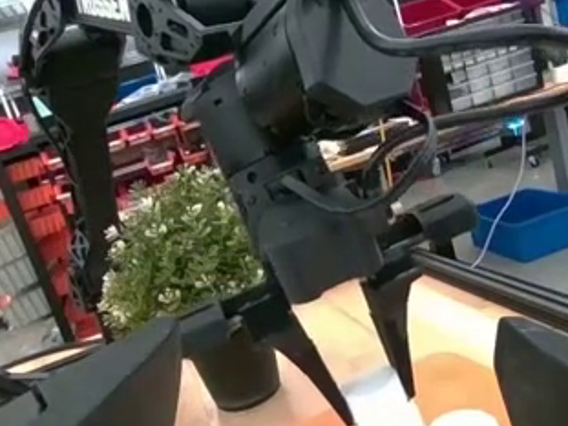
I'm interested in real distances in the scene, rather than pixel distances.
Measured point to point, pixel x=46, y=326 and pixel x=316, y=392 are 9.3 feet apart.
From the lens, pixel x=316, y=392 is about 1.7 feet away.
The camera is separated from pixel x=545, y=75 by 9.7 feet.
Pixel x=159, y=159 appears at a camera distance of 7.7 feet.
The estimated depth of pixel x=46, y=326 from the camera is 9.9 feet.
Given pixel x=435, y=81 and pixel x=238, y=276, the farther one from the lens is pixel x=435, y=81.
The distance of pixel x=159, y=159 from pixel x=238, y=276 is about 6.4 feet.
